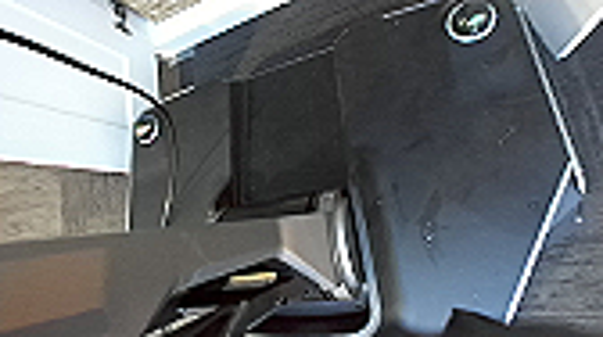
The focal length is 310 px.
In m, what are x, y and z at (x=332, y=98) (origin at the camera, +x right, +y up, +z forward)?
(0.062, 0.115, 0.496)

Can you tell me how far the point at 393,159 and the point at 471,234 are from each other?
0.124 m

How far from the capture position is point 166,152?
1.849 feet

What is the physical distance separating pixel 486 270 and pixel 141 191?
21.39 inches

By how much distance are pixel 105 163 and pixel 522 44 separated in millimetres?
760

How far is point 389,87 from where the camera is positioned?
16.76 inches

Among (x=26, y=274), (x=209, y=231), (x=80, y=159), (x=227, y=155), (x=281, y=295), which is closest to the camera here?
(x=26, y=274)

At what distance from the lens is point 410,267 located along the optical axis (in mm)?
367

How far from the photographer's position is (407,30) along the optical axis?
0.432 m

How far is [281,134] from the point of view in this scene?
1.692ft

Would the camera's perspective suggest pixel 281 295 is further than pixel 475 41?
No

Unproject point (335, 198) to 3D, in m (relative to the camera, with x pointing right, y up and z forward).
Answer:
(0.048, -0.031, 0.354)

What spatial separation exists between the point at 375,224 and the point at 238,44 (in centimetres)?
67.3

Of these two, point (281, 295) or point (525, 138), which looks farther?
point (525, 138)

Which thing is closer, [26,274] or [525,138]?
[26,274]

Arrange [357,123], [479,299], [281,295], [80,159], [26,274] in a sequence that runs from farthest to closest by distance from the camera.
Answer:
[80,159] → [357,123] → [479,299] → [281,295] → [26,274]

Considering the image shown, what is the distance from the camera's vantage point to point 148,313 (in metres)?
0.127

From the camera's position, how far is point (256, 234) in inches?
8.65

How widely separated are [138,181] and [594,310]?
2.665ft

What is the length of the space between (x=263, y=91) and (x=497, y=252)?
423 mm

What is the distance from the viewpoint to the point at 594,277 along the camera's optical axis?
514 millimetres

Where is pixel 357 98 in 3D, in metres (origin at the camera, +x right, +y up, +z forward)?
(0.090, 0.103, 0.442)

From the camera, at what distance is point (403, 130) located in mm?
405
